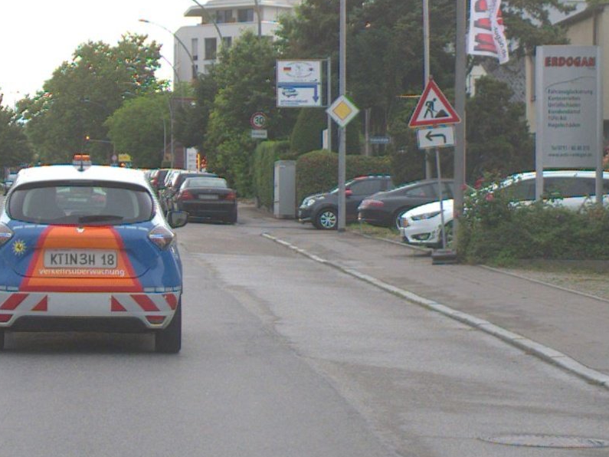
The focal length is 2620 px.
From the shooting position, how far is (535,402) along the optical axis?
1857 cm

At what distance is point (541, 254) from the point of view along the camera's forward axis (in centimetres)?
4116

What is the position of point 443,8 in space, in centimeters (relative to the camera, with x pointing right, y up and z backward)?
(395, 621, -7502)

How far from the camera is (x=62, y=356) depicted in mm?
21009

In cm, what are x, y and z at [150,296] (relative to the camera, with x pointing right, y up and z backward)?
(-122, -54, -2080)

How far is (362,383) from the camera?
63.2 feet

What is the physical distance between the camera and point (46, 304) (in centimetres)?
2074

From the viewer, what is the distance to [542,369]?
21753 mm

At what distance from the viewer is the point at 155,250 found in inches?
822

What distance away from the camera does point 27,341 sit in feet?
74.8

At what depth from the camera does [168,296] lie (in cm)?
2082

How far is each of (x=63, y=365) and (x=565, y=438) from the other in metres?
5.49

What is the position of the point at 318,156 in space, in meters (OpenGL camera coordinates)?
(0.42, 2.16, -79.32)
